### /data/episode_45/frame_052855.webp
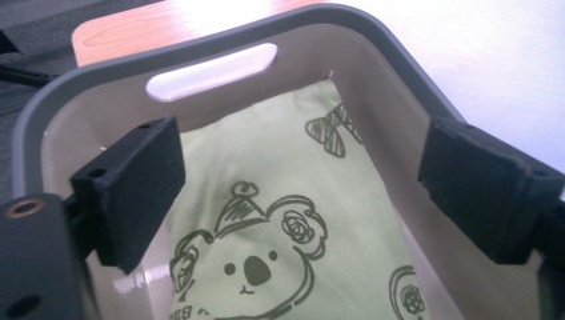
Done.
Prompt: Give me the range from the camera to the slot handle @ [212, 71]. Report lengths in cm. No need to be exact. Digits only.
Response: 20

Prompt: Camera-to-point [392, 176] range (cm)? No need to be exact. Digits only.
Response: 20

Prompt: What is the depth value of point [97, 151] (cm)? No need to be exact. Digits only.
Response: 17

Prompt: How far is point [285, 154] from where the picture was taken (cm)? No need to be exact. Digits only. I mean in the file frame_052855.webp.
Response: 18

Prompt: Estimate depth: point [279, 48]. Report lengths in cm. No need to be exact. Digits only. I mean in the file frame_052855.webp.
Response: 18

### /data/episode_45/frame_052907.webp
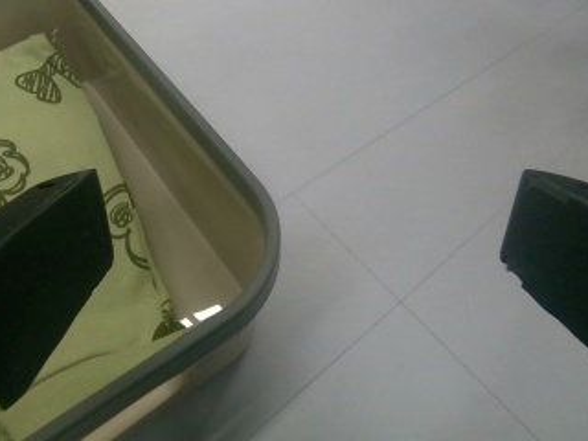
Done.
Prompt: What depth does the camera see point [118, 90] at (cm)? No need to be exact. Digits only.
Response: 24

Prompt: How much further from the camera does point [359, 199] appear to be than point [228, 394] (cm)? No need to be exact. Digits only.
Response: 7

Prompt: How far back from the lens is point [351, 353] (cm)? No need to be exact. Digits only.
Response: 20

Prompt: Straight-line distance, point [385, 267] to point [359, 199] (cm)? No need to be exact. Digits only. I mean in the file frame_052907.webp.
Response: 5

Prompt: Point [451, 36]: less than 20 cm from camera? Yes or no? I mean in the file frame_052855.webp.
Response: no

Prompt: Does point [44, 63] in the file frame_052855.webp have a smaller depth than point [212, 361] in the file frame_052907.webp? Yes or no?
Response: no

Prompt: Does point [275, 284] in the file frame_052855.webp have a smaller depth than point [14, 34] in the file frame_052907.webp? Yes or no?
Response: yes

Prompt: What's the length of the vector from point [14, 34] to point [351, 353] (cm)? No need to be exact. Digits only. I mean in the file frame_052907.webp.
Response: 29

